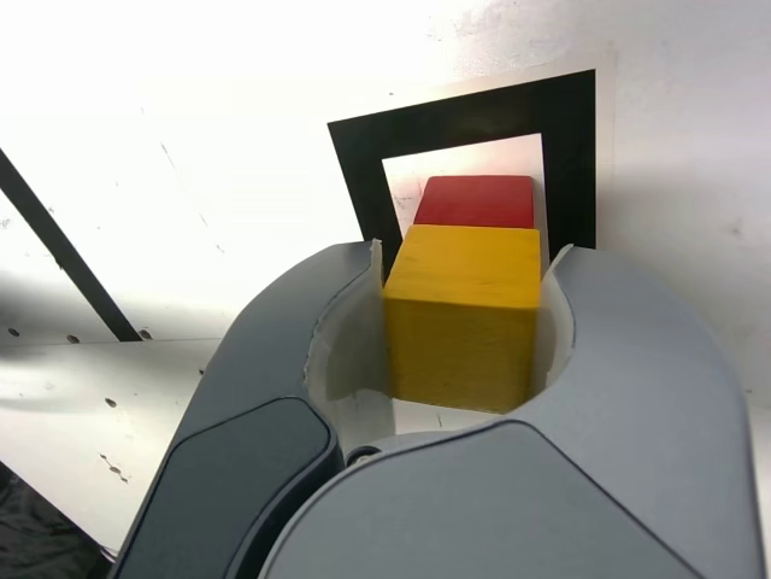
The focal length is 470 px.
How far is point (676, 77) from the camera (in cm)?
14.9
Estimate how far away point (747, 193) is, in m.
0.166
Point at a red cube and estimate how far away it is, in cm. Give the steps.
Pixel: (478, 200)
Edges: (421, 201), (534, 201)
Apparent span = 534 - 421 = 113 px
Physical span: about 4.0 cm
Distance = focal length * physical span / apparent span = 470 * 4.0 / 113 = 16.6 cm
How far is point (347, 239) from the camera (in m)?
0.217
